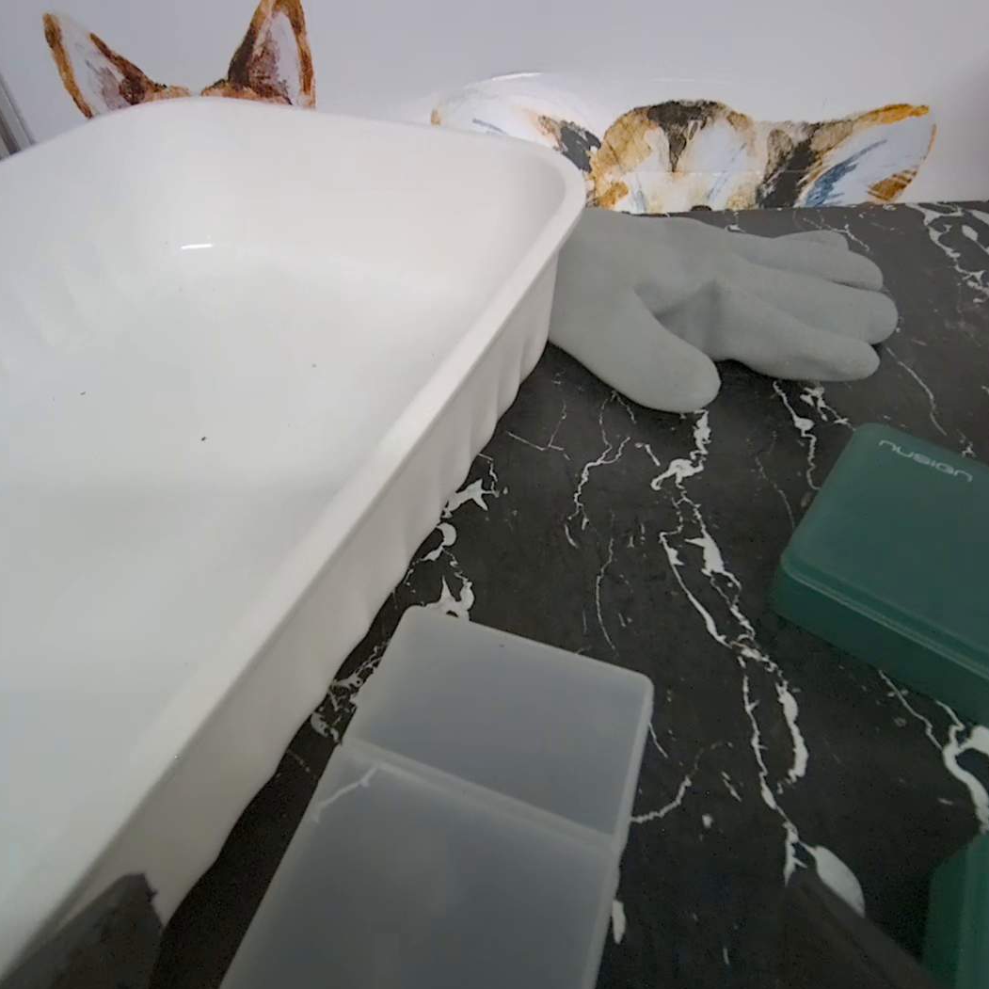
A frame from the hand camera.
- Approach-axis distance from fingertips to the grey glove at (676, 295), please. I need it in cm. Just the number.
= 22.7
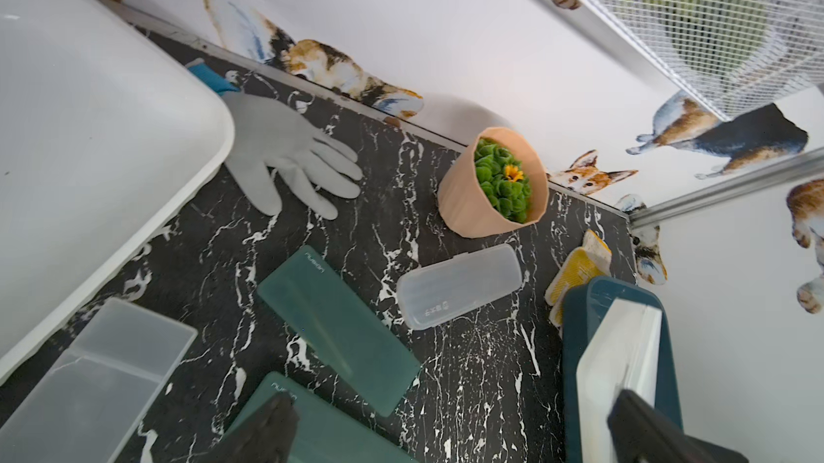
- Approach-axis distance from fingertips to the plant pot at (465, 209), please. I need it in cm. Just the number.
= 34.2
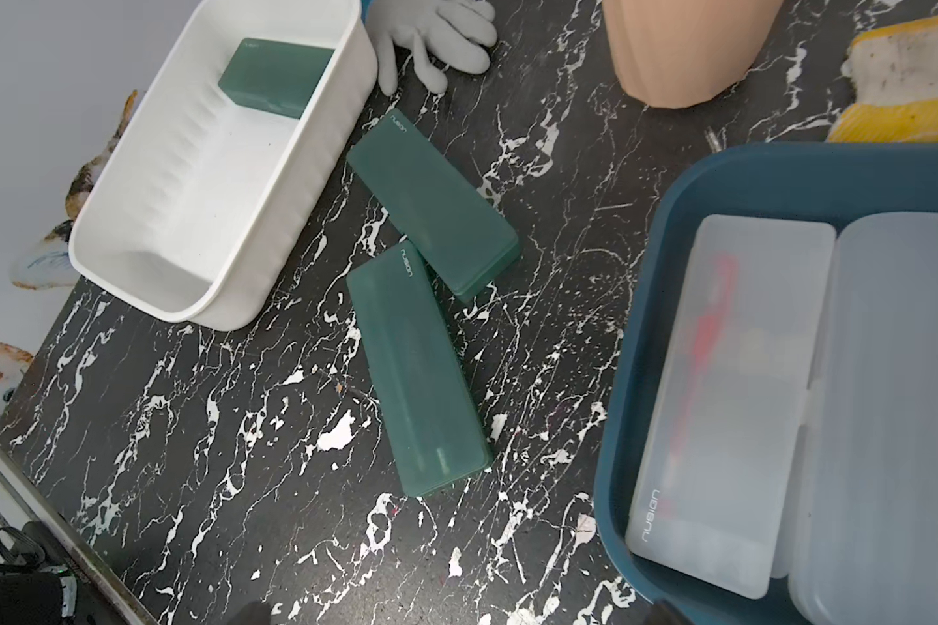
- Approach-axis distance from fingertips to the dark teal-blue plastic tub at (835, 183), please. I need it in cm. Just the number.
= 20.4
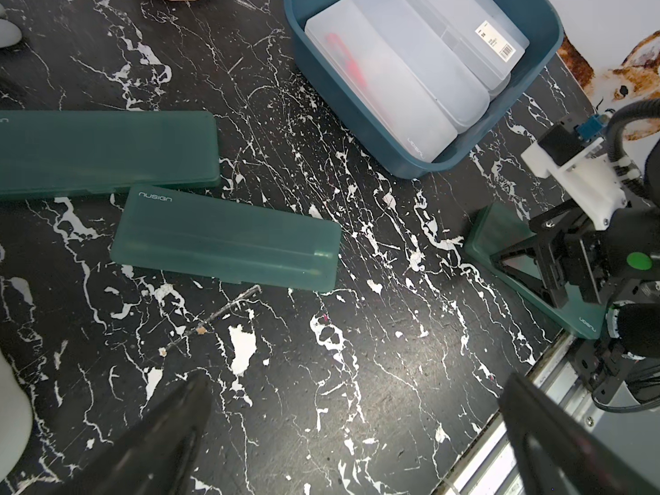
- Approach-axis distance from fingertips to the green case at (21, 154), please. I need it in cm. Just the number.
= 18.3
